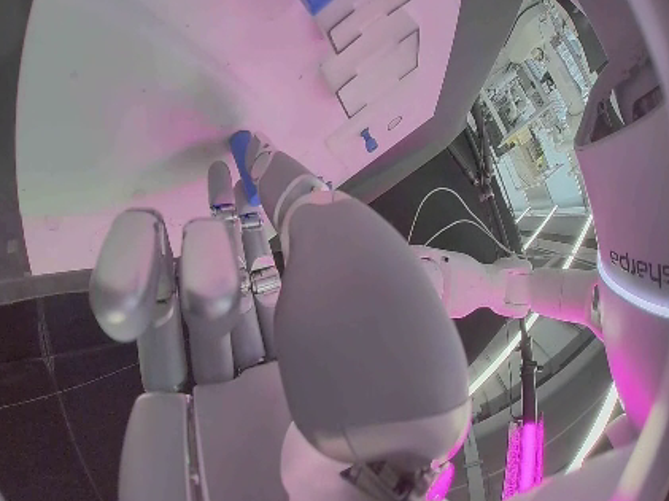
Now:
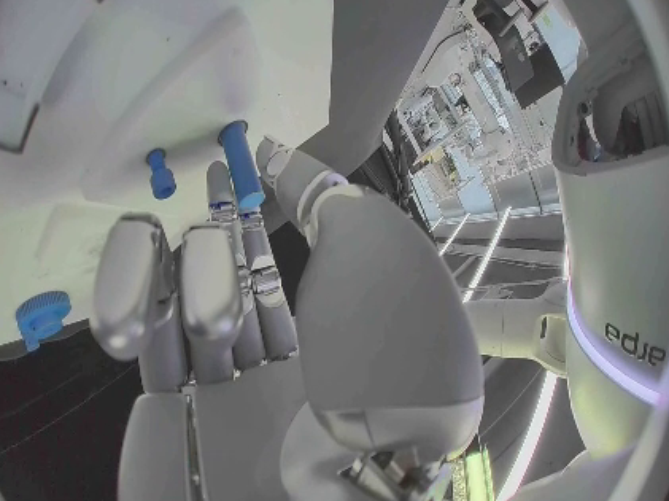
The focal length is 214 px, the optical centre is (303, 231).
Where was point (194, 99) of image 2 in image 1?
[383, 107]
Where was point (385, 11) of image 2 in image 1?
[468, 52]
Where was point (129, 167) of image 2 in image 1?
[346, 136]
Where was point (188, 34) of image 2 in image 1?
[392, 82]
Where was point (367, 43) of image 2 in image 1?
[458, 69]
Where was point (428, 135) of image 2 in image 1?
[514, 115]
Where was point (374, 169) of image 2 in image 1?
[459, 149]
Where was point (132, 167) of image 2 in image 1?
[347, 136]
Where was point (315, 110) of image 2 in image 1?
[426, 108]
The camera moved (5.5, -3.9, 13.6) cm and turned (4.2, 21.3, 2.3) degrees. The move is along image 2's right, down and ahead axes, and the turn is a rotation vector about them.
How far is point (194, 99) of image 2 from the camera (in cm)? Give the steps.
In image 1: (383, 107)
Lens distortion: too large to triangulate
Estimated depth: about 9.2 cm
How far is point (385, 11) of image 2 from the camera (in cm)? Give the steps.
In image 1: (468, 52)
Lens distortion: too large to triangulate
Estimated depth: about 12.0 cm
